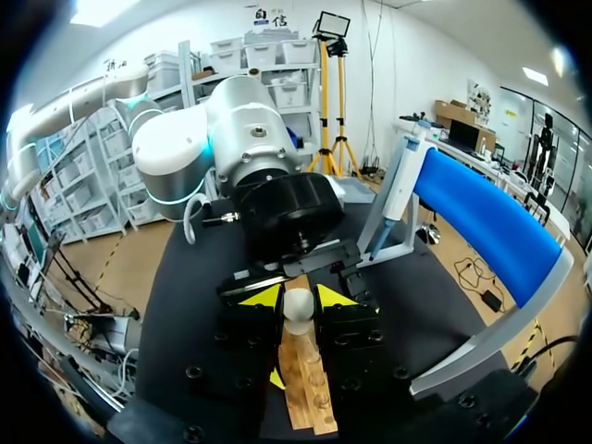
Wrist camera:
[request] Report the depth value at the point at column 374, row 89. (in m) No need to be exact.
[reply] 2.0
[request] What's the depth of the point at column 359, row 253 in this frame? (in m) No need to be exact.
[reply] 0.2
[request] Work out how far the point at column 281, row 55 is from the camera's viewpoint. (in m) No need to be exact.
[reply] 1.3
